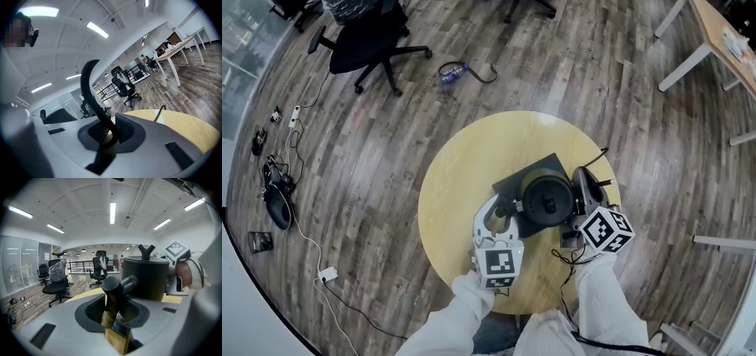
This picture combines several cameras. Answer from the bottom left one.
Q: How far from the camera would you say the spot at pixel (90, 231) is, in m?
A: 3.316 meters
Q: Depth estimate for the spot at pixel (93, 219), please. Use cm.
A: 256.8 centimeters
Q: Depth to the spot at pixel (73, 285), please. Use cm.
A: 180.3 centimeters
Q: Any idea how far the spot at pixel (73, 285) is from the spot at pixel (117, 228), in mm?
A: 4341 millimeters
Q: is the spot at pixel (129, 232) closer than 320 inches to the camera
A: yes
